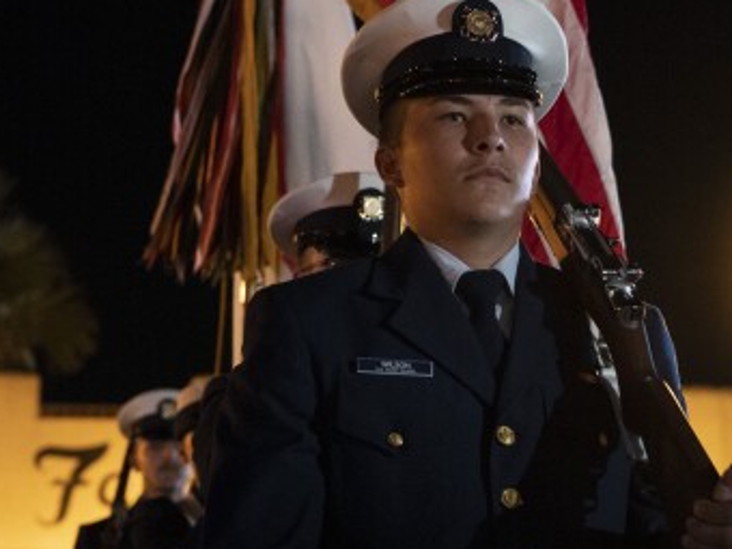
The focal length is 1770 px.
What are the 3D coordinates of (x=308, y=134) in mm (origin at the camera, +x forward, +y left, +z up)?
(7460, 237, 588)

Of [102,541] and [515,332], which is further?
[102,541]

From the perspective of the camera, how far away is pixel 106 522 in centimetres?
794

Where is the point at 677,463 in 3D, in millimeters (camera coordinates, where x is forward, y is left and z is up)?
(2481, -440, -268)

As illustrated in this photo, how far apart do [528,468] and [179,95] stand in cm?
570

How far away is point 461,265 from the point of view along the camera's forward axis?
2.94 m

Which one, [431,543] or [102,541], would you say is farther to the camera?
[102,541]

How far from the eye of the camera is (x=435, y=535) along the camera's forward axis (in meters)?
2.65

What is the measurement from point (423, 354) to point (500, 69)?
0.53 metres

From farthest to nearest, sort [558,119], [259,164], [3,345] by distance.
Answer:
[3,345] > [259,164] > [558,119]

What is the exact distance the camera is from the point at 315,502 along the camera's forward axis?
2.69 metres

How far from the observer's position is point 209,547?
265 cm

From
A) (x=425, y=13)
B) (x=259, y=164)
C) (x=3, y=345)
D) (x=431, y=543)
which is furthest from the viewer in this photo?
(x=3, y=345)

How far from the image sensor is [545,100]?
126 inches

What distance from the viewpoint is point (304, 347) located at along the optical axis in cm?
279

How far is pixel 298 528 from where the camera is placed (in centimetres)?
267

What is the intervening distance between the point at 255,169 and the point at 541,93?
4.14m

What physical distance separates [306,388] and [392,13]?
32.0 inches

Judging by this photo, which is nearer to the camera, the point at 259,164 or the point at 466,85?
the point at 466,85

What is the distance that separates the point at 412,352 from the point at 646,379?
39cm

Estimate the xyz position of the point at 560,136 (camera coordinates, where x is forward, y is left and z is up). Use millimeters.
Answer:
(5648, -625, 442)

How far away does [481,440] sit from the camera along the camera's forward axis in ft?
8.94

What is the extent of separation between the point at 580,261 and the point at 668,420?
0.37 m
